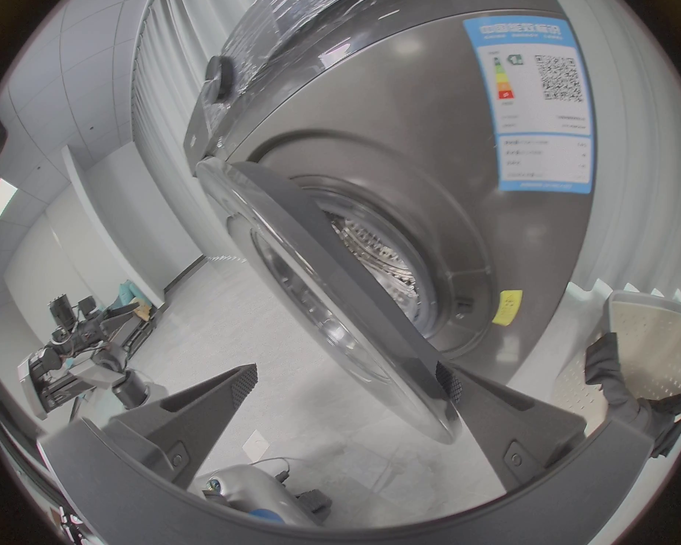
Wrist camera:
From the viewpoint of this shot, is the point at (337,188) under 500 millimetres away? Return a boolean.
true
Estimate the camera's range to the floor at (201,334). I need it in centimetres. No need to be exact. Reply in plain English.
The floor at (201,334) lies at roughly 128 centimetres from the camera.
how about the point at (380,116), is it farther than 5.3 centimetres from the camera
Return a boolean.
true
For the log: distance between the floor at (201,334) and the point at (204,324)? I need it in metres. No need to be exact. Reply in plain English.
The distance from the floor at (201,334) to the point at (204,324) is 0.11 metres.
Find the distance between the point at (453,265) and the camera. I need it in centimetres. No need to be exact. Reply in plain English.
Along the camera's viewing axis, the point at (453,265) is 17 centimetres out.
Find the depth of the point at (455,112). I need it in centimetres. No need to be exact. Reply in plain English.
Seen from the camera, the point at (455,112) lies at a depth of 8 centimetres.
